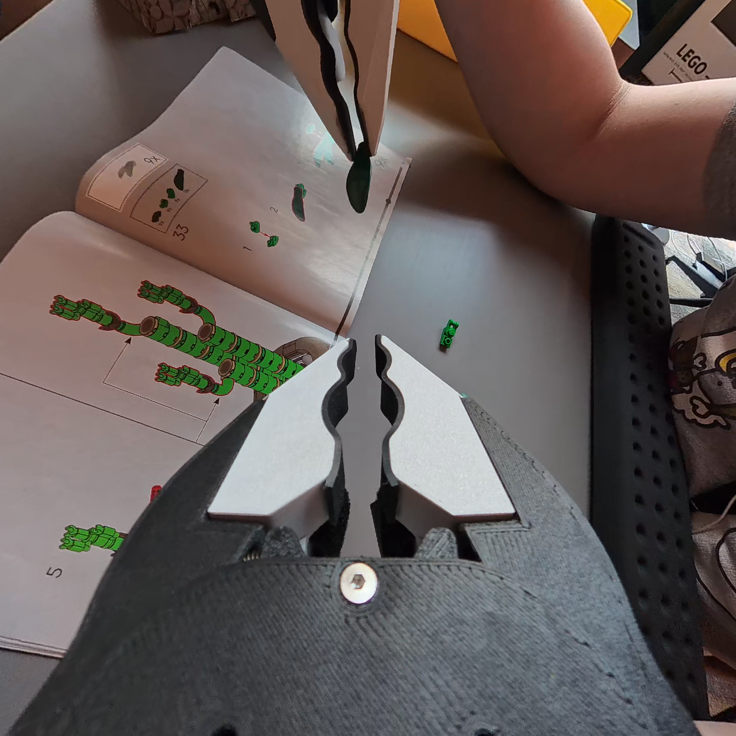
Say whether the spot at pixel (447, 3) is located less than 4in from the camera that shot this. (Y/N)
N.
what depth is the spot at pixel (59, 211) at
Approx. 7.0in.
What is the distance between the camera and the spot at pixel (150, 163)?
Approx. 7.8in.
